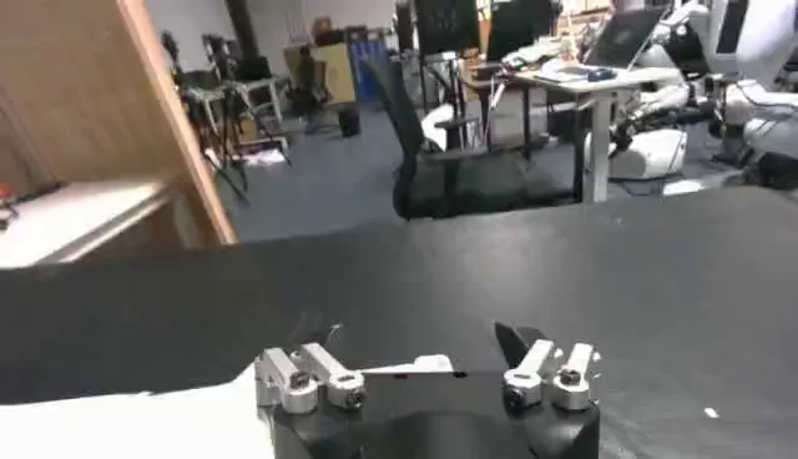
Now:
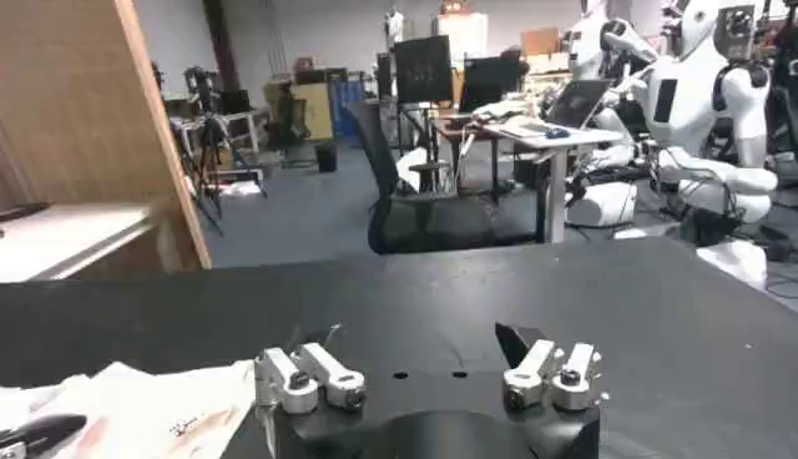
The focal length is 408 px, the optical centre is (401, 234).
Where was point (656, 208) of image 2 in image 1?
[709, 156]
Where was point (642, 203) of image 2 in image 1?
[693, 151]
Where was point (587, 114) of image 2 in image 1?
[636, 51]
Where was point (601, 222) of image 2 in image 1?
[646, 174]
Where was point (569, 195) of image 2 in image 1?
[612, 145]
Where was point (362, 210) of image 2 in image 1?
[388, 173]
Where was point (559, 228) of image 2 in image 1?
[602, 183]
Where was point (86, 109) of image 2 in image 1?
[91, 80]
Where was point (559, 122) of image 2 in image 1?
[601, 63]
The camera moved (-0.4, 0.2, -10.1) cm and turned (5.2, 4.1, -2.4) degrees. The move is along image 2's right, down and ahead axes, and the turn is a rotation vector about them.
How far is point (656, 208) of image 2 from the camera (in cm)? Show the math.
Match in image 1: (709, 156)
Lens distortion: small
Without the rotation = (709, 156) rotated by (-5.2, -4.1, 2.4) degrees = (664, 208)
Shift in x = 664 - 656 = 8 px, too small to triangulate
Estimated depth ~ 289.7 cm
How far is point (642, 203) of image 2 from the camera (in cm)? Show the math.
Match in image 1: (693, 151)
Lens distortion: small
Without the rotation = (693, 151) rotated by (-5.2, -4.1, 2.4) degrees = (650, 203)
Shift in x = 650 - 642 = 8 px, too small to triangulate
Estimated depth ~ 298.3 cm
